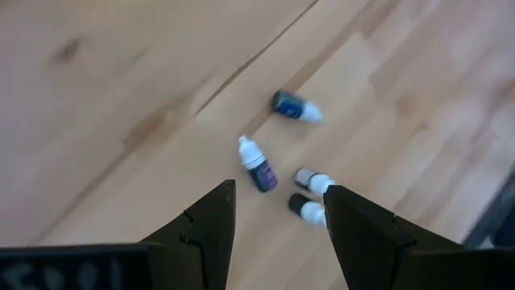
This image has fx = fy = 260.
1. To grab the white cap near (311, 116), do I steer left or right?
right
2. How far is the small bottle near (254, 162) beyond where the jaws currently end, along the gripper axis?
9.3 cm
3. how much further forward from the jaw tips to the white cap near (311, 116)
12.0 cm
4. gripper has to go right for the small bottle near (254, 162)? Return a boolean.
false
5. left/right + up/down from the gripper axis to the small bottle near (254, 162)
left 1.5 cm, down 2.6 cm
